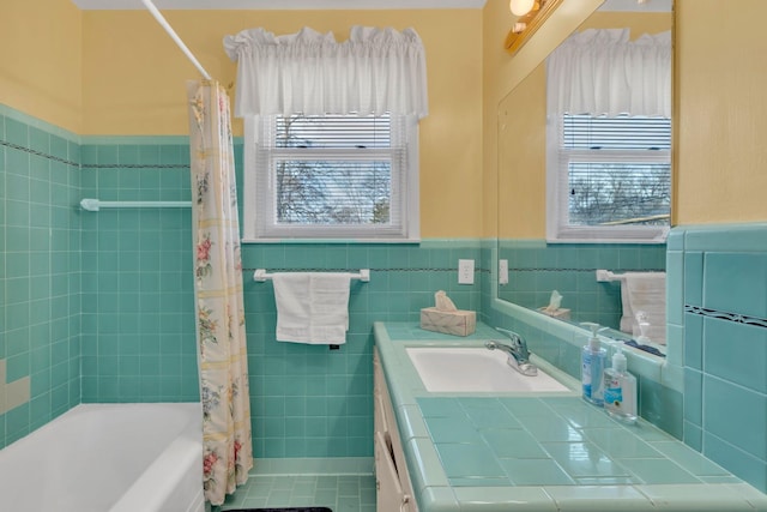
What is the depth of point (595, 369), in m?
1.047
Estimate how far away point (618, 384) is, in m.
0.959
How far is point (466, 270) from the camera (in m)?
2.156
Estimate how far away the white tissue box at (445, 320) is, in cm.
186.1
